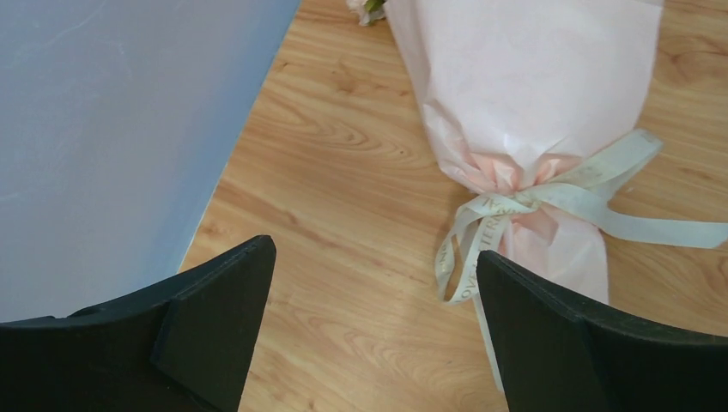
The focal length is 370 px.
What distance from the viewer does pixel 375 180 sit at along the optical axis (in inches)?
16.09

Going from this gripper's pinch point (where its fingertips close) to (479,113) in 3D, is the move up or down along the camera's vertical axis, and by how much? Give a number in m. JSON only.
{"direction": "up", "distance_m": 0.095}

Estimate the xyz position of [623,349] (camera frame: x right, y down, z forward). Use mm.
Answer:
(43, 24, 63)

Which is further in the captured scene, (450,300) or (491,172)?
(450,300)

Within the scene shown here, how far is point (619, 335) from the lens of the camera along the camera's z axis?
6.6 centimetres

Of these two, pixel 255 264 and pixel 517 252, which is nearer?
pixel 255 264

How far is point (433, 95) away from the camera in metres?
0.31

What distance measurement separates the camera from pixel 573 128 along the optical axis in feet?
0.91

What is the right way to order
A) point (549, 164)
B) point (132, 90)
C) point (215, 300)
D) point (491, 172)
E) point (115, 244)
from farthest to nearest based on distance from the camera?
point (115, 244), point (132, 90), point (491, 172), point (549, 164), point (215, 300)

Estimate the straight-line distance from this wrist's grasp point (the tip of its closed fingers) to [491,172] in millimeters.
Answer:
200

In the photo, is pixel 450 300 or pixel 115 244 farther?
pixel 115 244

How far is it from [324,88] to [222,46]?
0.12m

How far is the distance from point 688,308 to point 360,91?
0.38 meters

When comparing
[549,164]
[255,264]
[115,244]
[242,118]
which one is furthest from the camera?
[242,118]

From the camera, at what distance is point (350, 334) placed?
0.39 metres

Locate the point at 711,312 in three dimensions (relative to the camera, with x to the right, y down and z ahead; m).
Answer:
(0.294, 0.088, 0.316)

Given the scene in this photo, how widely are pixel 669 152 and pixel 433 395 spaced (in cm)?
32.0

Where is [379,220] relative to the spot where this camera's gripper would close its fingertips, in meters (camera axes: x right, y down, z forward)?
(0.011, -0.007, 0.251)

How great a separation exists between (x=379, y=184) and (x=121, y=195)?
0.27 meters

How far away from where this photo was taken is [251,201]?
1.440 ft

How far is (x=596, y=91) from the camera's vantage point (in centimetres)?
28.3

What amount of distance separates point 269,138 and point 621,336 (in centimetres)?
43.2

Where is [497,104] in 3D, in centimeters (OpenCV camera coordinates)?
(10.0, -8.3, 29.0)

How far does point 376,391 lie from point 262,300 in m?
0.27

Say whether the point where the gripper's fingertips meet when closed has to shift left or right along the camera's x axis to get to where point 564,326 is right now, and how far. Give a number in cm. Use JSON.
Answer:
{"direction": "right", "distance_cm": 4.4}

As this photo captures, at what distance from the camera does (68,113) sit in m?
0.31

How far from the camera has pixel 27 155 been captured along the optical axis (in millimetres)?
292
